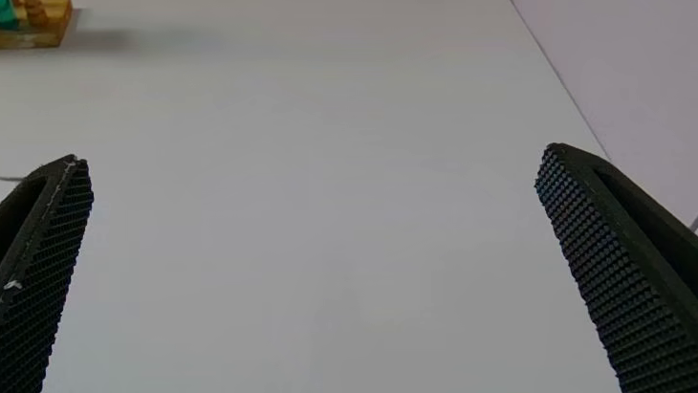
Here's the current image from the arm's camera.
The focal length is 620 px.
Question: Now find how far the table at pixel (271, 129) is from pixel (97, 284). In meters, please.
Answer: Around 0.179 meters, point to point.

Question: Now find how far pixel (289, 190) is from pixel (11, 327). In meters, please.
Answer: Around 0.317 meters, point to point.

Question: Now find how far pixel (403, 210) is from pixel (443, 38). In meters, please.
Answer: Around 0.235 meters, point to point.

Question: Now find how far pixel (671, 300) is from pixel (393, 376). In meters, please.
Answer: Around 0.217 meters, point to point.

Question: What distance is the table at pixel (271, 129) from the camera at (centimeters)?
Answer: That's 44.0 centimeters.

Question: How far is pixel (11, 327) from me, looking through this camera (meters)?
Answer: 0.077 meters, roughly.

